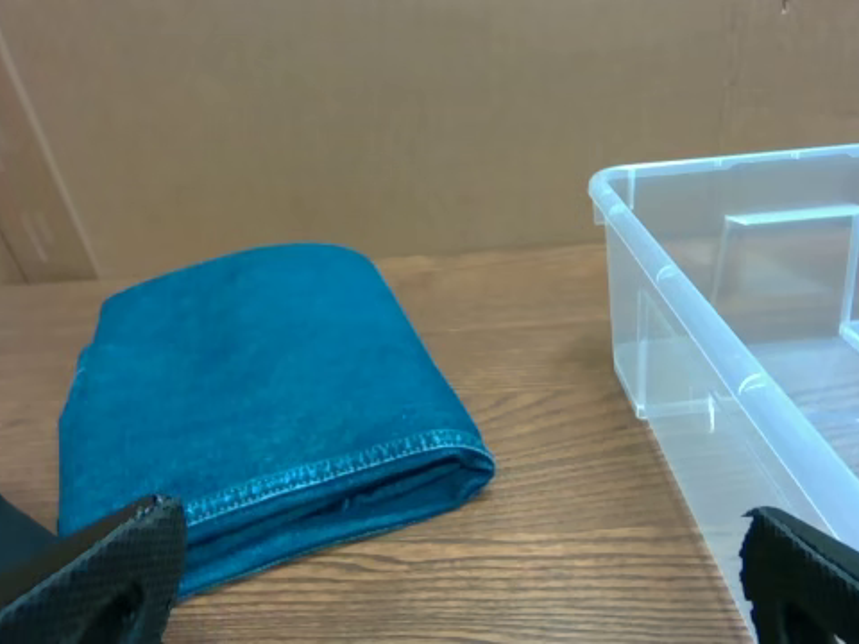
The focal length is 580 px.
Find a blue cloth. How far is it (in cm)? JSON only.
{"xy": [263, 405], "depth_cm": 32.0}
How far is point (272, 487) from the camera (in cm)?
28.4
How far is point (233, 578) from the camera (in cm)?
28.7
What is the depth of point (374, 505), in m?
0.300
